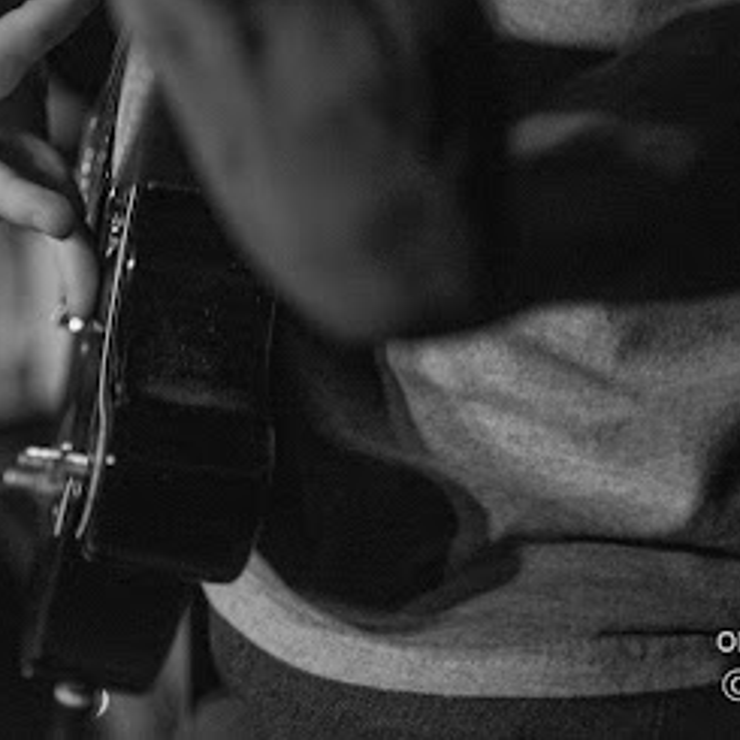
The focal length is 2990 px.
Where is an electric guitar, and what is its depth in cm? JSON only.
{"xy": [146, 409], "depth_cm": 127.3}
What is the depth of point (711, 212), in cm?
102.4
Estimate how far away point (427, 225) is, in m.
0.899
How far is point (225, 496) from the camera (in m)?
1.249
